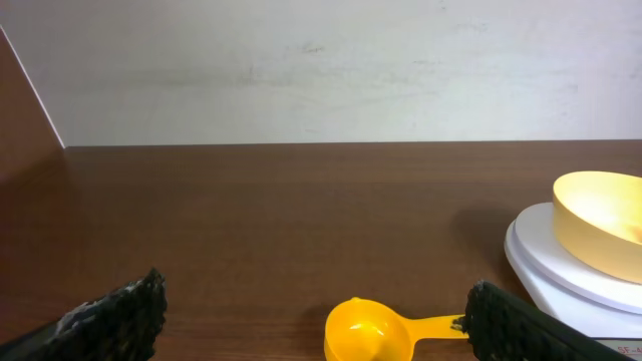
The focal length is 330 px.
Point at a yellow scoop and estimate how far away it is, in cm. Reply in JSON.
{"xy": [371, 335], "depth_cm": 25.8}
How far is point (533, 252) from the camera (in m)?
0.298
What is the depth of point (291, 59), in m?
0.556
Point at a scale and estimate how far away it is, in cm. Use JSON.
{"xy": [592, 300], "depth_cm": 26.3}
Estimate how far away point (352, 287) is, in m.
0.317
